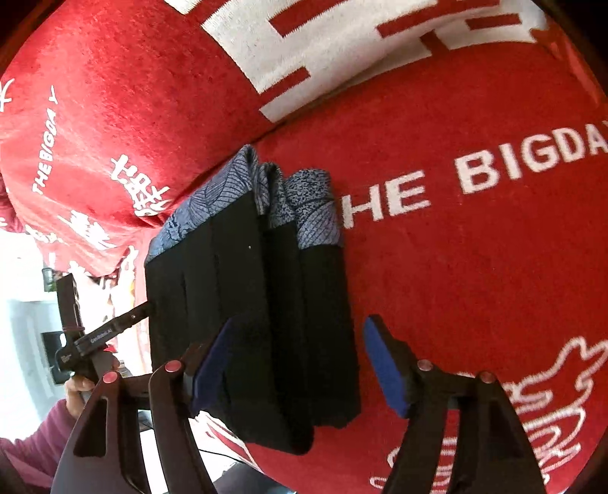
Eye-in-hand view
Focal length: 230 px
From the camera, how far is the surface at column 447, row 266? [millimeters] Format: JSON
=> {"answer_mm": 118}
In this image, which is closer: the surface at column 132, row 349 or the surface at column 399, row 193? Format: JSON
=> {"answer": "surface at column 399, row 193"}
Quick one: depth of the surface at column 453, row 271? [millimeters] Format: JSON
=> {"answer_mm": 115}
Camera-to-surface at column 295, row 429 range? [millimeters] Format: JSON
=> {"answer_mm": 107}
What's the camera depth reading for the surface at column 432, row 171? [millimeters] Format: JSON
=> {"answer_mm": 126}
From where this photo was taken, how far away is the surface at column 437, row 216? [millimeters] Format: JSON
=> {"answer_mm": 123}
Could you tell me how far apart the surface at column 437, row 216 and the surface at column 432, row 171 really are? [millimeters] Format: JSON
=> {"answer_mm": 30}
